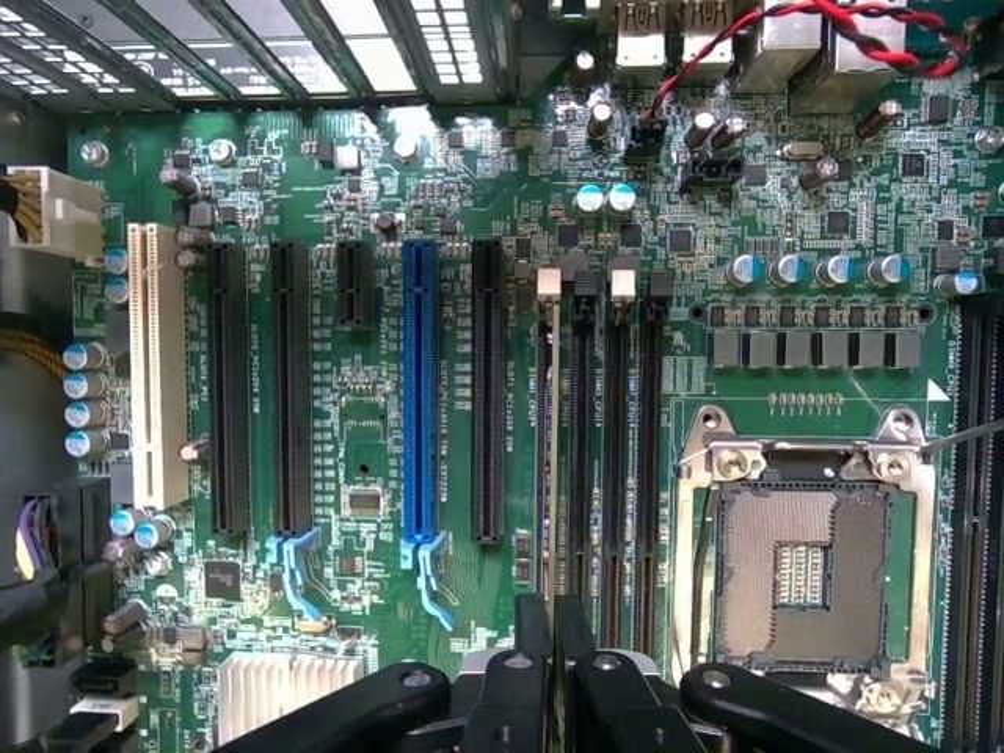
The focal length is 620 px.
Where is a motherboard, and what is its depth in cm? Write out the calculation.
Position in the image: (416, 367)
Edges: (68, 407), (973, 397)
Span in pixels = √((973 − 68)² + (407 − 397)²) = 905 px
Real span ≈ 27.5 cm
Distance from the camera = focal length × real span ÷ span in pixels = 620 × 27.5 ÷ 905 = 18.8 cm
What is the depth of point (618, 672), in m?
0.10
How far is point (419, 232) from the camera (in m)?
0.19
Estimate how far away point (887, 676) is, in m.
0.19
